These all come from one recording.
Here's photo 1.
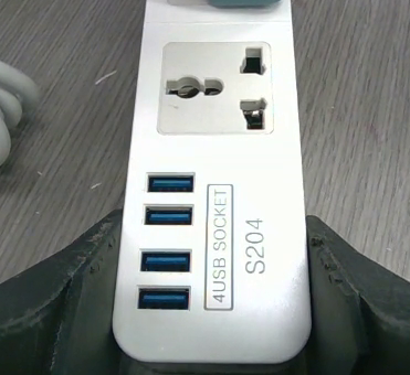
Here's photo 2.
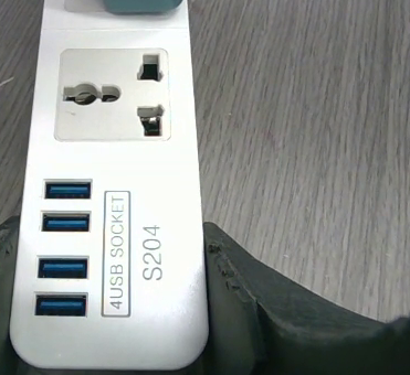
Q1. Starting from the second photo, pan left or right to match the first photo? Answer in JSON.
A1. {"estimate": "left"}

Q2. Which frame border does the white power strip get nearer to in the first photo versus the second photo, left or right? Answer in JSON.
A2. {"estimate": "right"}

